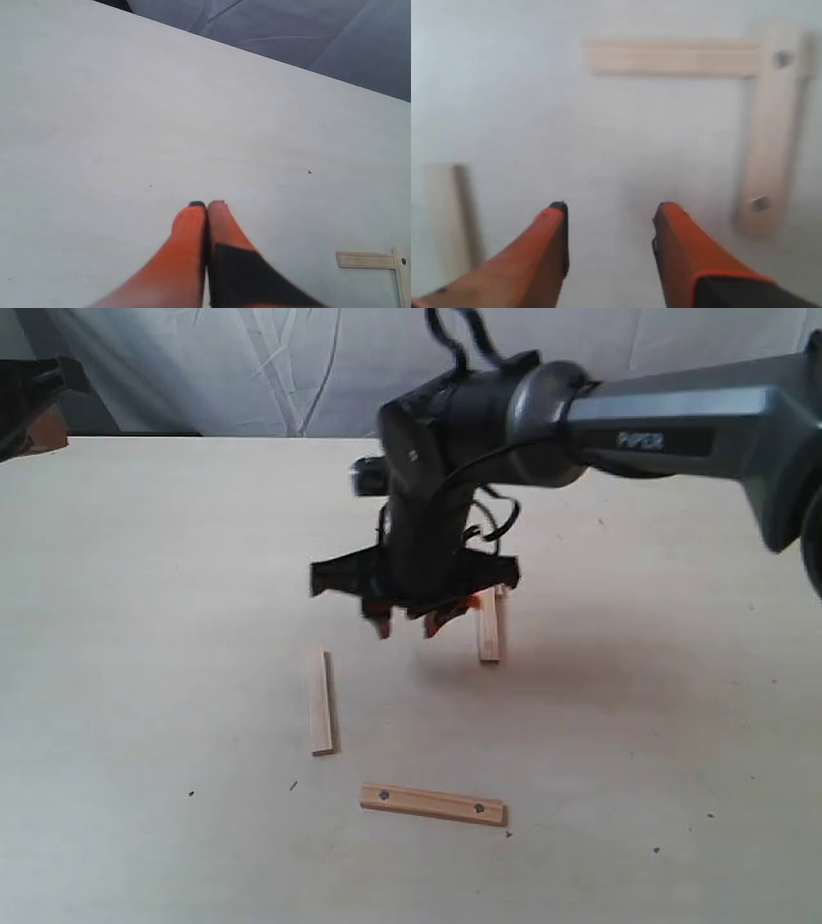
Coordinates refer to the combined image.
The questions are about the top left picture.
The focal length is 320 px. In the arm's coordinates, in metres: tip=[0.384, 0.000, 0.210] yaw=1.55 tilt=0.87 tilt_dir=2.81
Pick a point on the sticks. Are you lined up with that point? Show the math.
Sticks: at (369, 259)
Where the gripper would land, going straight down: (124, 268)
Gap right in the image ≈ 0.299 m
Gap up in the image ≈ 0.019 m
Image right, in the arm's axes = (cos(yaw), sin(yaw)) = (cos(1.55), sin(1.55)) = (0.021, 1.000)
Image up, in the arm's axes = (-sin(yaw), cos(yaw)) = (-1.000, 0.021)
Move = gap right × image right + gap up × image up = 0.299 × (0.021, 1.000) + 0.019 × (-1.000, 0.021) = (-0.013, 0.299) m
Goal = tip + move = (0.384, 0.000) + (-0.013, 0.299) = (0.371, 0.299) m
Length of the move = √((-0.013)² + 0.299²) = 0.299 m
Lined up (within 0.02 m)? 0.299 ≥ 0.02, so no
